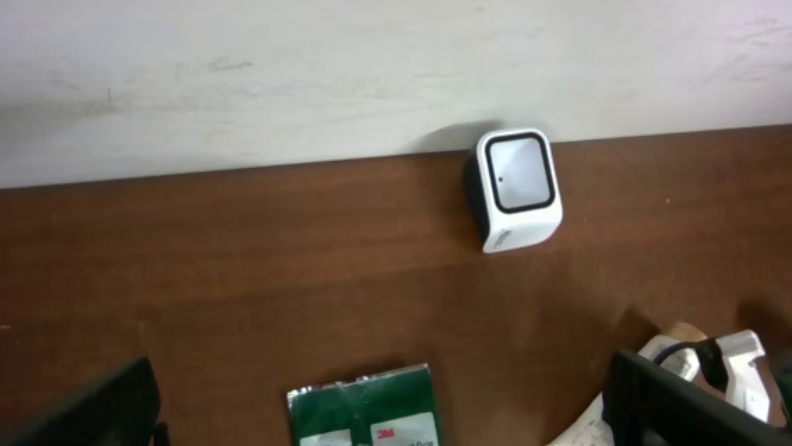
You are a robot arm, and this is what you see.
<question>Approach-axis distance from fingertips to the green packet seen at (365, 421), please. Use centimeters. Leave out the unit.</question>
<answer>23.6</answer>
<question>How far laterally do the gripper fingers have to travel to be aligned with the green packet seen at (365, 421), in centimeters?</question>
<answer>left: 2.0</answer>
